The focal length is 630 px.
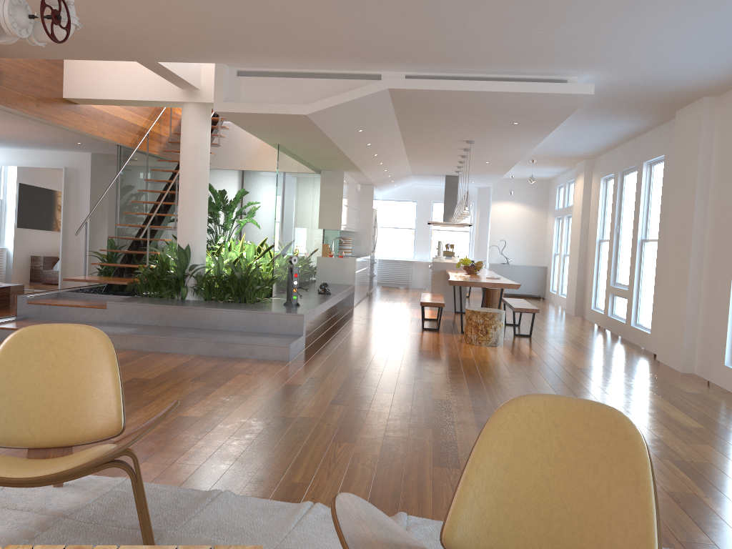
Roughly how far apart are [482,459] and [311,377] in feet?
11.5

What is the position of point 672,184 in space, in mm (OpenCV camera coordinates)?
(3296, -965, 6821)

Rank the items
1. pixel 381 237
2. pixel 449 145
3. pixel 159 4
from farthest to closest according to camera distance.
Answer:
1. pixel 381 237
2. pixel 449 145
3. pixel 159 4

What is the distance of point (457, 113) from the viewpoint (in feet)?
21.8

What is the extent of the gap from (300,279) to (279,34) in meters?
5.03

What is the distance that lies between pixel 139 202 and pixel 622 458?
8.22 metres

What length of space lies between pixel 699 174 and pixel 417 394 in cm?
368

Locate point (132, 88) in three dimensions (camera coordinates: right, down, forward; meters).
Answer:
(-2.61, -2.08, 7.10)

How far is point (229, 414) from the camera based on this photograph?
4.06m

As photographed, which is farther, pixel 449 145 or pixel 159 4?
pixel 449 145

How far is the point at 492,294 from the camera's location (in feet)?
34.3

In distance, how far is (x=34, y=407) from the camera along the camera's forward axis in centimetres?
253

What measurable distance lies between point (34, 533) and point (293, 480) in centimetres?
111

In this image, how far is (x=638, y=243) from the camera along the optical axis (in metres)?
8.24

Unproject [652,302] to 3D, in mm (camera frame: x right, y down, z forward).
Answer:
(3521, 347, 7797)

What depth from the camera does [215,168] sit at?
11.4 meters

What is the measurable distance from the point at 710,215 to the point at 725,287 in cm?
79

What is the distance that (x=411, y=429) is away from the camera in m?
3.93

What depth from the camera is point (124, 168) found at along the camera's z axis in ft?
29.3

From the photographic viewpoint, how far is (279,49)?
5.31m

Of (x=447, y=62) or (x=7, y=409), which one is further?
(x=447, y=62)

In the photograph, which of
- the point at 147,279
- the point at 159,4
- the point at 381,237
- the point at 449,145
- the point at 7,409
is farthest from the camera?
the point at 381,237

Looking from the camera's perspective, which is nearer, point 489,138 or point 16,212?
point 489,138
